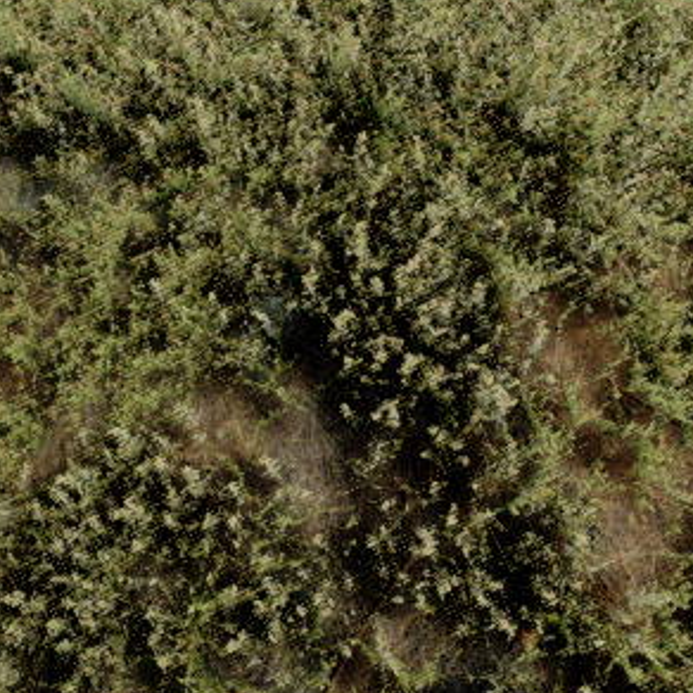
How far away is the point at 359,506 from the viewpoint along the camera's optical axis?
1811 millimetres

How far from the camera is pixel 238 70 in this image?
1929 mm

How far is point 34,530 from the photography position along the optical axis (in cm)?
174

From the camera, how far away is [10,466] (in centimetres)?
178

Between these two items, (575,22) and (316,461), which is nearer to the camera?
(316,461)

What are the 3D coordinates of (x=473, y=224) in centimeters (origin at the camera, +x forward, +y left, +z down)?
(191, -30, -31)

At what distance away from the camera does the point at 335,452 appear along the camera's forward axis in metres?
1.84

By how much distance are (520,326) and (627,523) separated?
465 mm

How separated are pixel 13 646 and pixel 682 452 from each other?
60.4 inches

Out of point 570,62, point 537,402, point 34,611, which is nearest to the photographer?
point 34,611

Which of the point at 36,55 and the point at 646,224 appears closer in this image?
the point at 646,224

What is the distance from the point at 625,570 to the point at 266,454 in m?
0.79

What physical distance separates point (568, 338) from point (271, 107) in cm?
95

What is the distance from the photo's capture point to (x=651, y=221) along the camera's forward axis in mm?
1955

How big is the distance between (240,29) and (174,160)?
1.36 ft

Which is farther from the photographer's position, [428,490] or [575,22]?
[575,22]

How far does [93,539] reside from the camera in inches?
69.0

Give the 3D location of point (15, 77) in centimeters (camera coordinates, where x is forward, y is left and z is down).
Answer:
(185, 89, -72)

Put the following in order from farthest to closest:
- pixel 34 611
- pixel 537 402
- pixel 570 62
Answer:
1. pixel 570 62
2. pixel 537 402
3. pixel 34 611

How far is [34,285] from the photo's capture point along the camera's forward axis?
1.91 m

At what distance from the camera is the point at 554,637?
1696mm

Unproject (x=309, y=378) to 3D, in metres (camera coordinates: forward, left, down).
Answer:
(1.88, 0.10, 0.06)

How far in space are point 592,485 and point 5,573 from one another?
4.32 ft
